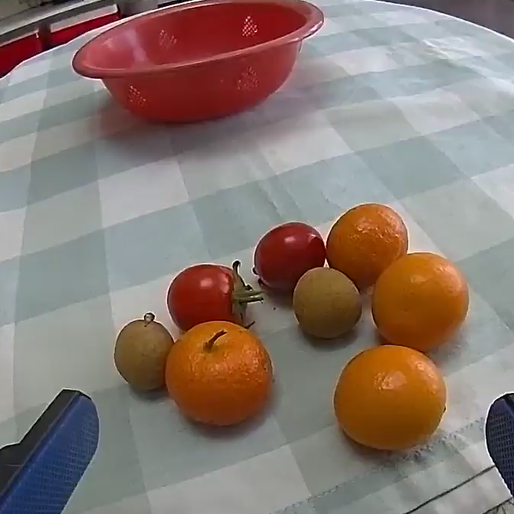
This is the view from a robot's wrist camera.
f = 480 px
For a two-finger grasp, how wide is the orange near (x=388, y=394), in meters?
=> About 0.037 m
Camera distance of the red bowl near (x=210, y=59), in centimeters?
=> About 27.2 cm
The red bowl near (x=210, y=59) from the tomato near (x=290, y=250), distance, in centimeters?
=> About 14.7 cm
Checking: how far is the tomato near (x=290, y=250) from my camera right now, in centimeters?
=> About 20.4 cm
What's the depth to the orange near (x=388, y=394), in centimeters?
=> About 14.5 cm
